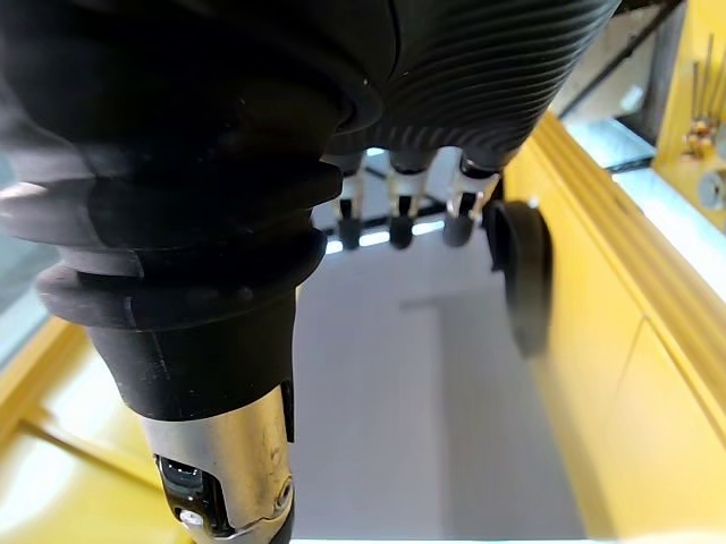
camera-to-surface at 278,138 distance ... 0.054 meters
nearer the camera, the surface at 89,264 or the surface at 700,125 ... the surface at 89,264
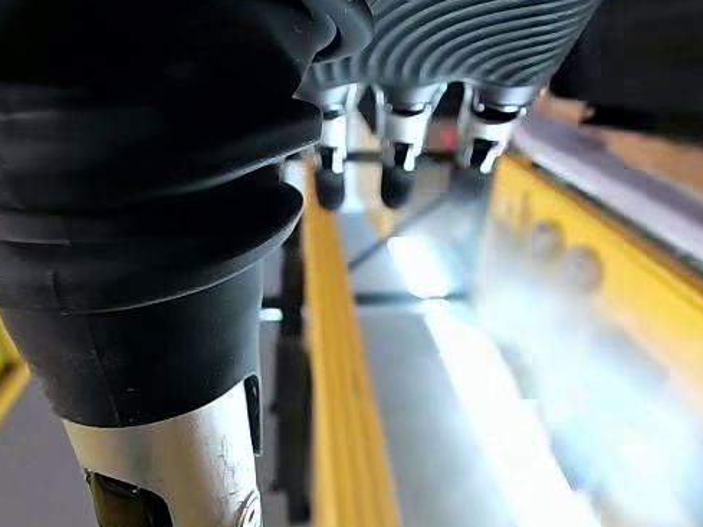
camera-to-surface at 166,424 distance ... 0.070 meters
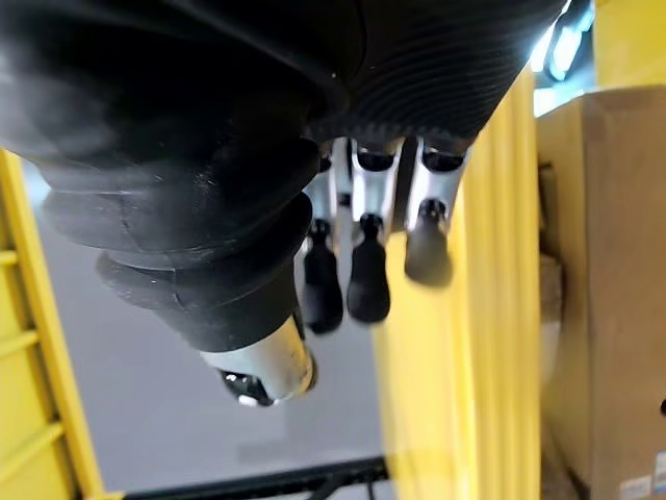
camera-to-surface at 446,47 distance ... 0.066 meters
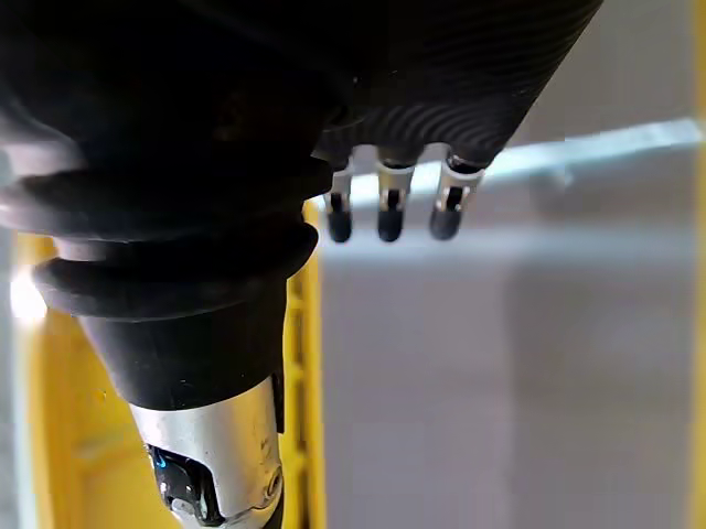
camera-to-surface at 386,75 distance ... 0.062 meters
